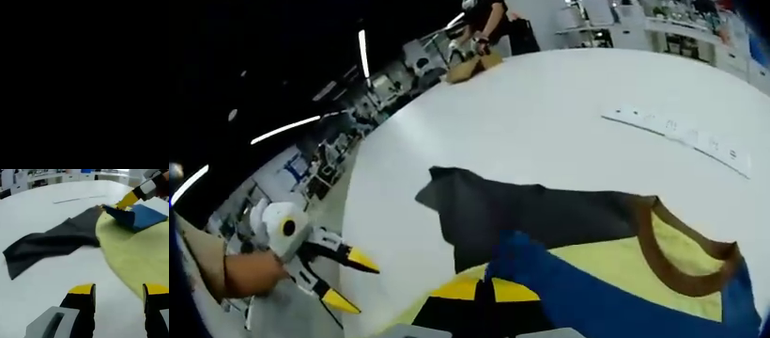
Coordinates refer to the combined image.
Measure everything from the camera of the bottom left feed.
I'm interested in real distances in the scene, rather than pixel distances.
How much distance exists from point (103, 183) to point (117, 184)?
0.450 feet

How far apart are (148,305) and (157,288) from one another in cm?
2.4

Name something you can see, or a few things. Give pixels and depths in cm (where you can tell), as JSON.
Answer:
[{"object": "white paper strip", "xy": [79, 198], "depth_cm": 46.1}, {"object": "blue panel", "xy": [147, 216], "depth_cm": 31.1}, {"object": "white table", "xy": [29, 287]}, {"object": "dark grey sleeve", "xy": [54, 244], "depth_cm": 22.7}]

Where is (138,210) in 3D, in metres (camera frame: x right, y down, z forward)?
(0.210, -0.175, 0.358)

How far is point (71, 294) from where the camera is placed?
0.309 ft

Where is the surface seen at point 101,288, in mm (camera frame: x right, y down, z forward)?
(25, 56, 162)

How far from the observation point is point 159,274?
0.523 feet

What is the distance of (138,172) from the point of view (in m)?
2.77

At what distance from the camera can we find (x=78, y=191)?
577 mm

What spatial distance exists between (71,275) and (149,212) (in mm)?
367

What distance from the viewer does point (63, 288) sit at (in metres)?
0.17

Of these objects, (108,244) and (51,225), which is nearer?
(108,244)

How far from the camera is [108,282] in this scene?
0.17 meters

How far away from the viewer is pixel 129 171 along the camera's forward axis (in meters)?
3.12

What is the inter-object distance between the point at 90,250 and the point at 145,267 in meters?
0.12

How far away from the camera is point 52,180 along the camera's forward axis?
3.67m

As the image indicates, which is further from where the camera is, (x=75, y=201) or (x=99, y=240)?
(x=75, y=201)

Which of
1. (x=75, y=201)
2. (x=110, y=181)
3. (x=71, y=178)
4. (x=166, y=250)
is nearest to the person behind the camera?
(x=166, y=250)
